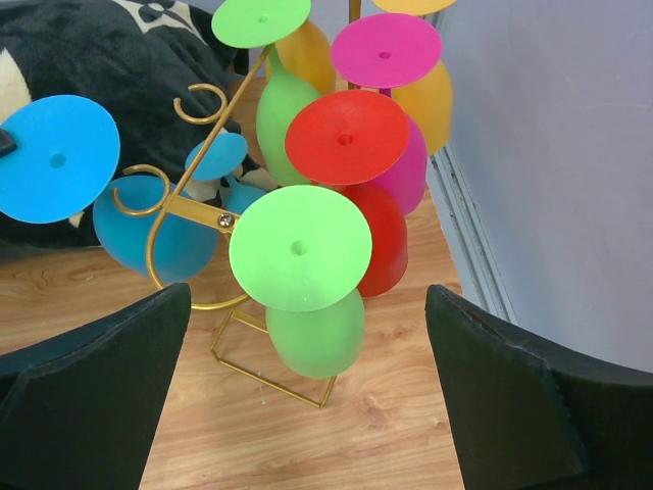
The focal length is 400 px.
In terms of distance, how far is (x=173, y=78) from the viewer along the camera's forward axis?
18.15 inches

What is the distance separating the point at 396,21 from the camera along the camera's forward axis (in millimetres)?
281

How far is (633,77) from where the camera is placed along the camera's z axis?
332 millimetres

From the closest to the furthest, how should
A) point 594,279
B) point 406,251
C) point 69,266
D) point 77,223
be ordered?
1. point 406,251
2. point 594,279
3. point 77,223
4. point 69,266

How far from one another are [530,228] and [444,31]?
38.1 cm

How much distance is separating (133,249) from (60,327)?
35.3 centimetres

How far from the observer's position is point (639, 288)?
1.181 ft

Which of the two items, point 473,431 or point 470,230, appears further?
point 470,230

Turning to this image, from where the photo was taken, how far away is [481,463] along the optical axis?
99 mm

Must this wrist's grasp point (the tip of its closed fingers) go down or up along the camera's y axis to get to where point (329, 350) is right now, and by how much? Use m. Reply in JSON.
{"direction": "down", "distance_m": 0.058}

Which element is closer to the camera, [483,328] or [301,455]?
[483,328]

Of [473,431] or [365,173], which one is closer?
[473,431]

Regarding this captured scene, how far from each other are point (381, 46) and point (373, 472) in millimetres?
449

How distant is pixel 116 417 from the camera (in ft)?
0.32

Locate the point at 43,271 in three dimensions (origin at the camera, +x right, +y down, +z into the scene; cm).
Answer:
(-40.8, 4.2, 57.1)

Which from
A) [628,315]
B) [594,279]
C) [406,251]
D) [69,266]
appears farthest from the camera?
[69,266]

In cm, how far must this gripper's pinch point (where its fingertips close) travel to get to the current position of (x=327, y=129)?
13.3

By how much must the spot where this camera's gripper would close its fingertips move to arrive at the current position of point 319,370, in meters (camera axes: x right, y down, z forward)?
(0.004, 0.080, 0.159)

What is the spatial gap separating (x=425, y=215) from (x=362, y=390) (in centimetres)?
27.3

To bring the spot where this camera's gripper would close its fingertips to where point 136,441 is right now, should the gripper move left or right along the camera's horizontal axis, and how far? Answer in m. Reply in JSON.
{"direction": "left", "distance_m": 0.045}

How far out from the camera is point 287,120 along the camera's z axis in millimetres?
354

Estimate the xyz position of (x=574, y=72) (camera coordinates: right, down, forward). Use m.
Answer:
(0.252, -0.170, 0.393)

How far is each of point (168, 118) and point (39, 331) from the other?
1.145ft

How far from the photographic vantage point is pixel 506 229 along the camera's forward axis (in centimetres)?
57.2

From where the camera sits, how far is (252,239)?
213 millimetres

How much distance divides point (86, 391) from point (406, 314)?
49.2 centimetres

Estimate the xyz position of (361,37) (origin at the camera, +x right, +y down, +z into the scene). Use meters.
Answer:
(0.027, -0.146, 0.280)
